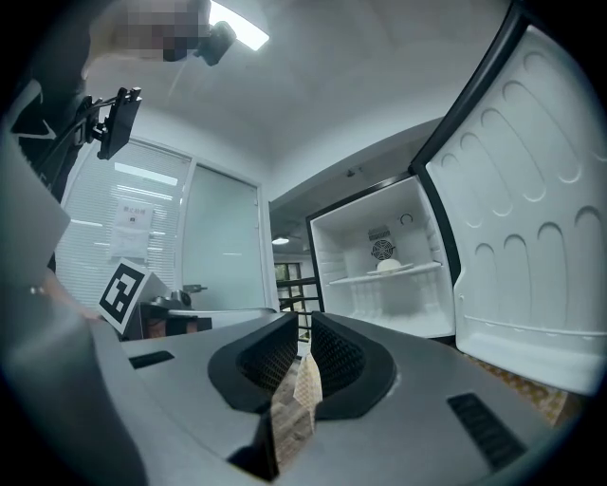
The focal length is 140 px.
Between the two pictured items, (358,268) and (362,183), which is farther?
(362,183)

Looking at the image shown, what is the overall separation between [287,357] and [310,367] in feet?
1.203

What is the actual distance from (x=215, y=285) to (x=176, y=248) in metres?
0.489

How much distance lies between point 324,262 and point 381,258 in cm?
23.4

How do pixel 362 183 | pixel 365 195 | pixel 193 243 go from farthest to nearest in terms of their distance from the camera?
1. pixel 362 183
2. pixel 193 243
3. pixel 365 195

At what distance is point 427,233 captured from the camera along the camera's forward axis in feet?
1.268

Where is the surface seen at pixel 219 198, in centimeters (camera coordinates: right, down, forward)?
(-93.0, -49.4, 145.2)

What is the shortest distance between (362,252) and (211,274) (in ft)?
4.297

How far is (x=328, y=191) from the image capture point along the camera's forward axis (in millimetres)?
3322

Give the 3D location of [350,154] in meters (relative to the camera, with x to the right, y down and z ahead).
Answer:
(0.514, -0.945, 1.353)

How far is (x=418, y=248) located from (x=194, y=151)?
2.156 m

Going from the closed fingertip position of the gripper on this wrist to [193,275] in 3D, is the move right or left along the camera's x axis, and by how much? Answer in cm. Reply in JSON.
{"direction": "left", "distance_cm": 96.3}

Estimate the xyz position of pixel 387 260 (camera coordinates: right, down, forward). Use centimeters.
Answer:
(27.5, 5.8, 42.3)

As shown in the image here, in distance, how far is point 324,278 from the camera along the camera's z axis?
49.1 centimetres

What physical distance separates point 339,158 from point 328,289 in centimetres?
147.6

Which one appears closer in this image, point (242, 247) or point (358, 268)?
point (358, 268)

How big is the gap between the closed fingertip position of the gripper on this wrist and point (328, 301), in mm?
411

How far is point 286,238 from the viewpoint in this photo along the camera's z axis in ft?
14.213

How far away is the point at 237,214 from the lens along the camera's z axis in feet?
5.244

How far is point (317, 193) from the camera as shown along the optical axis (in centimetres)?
338.1

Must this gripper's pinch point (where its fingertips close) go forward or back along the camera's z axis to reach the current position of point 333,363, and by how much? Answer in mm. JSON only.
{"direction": "back", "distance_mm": 29}

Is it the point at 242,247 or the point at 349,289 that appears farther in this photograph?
the point at 242,247

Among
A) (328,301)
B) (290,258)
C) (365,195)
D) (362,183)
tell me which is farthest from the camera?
(290,258)

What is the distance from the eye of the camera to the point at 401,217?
0.488m

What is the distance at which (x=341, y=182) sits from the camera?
304.6cm

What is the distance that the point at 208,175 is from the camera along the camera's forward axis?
1381mm

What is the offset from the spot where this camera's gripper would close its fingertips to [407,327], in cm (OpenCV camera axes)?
(31.0, 19.3, 21.8)
